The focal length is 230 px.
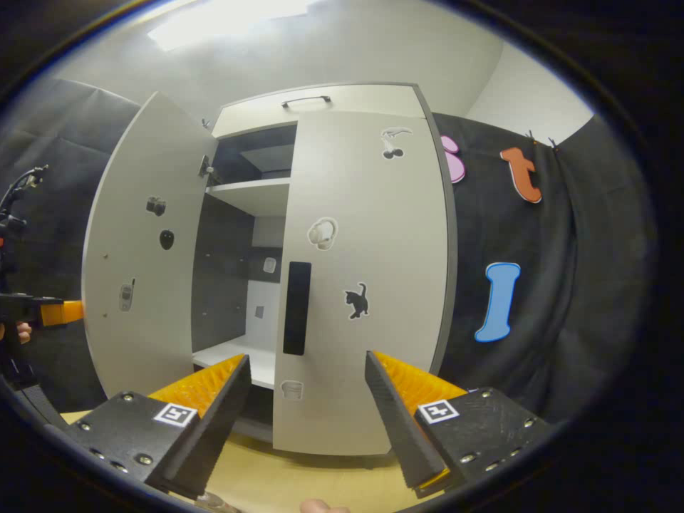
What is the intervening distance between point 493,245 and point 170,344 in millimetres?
931

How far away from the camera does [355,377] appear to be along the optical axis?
0.31 meters

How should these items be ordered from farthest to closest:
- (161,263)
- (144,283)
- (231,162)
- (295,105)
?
(231,162), (295,105), (161,263), (144,283)

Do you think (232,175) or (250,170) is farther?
(250,170)

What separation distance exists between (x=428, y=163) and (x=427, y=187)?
0.181ft

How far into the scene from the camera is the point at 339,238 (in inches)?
13.38

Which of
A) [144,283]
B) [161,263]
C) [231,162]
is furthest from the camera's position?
[231,162]

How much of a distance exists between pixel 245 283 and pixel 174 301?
31.1cm

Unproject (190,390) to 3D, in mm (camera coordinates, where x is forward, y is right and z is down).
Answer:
(77, -74, 79)

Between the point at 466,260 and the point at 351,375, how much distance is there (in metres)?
0.56

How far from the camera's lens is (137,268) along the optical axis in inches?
9.62

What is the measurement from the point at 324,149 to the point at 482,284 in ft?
2.15

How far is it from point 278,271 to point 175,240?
14.33 inches

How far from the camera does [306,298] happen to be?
32.8cm

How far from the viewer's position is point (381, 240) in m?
0.34

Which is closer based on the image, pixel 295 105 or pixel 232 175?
pixel 295 105

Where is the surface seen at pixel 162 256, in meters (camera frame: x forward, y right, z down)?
(0.302, -0.305, -0.003)

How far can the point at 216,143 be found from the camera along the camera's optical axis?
412 mm

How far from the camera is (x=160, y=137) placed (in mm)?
244

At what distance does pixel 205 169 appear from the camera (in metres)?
0.39

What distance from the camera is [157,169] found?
0.26 m

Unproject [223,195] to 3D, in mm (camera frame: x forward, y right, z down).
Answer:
(462, -272, -166)
